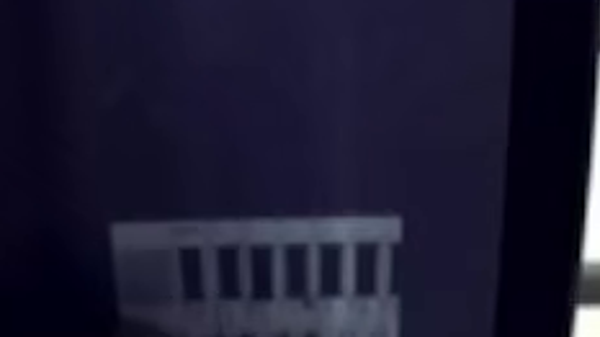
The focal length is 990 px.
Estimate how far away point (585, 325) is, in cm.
18.6
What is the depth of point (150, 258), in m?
0.171
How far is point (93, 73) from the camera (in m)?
0.156
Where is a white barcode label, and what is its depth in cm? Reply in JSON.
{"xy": [269, 291], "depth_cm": 17.5}
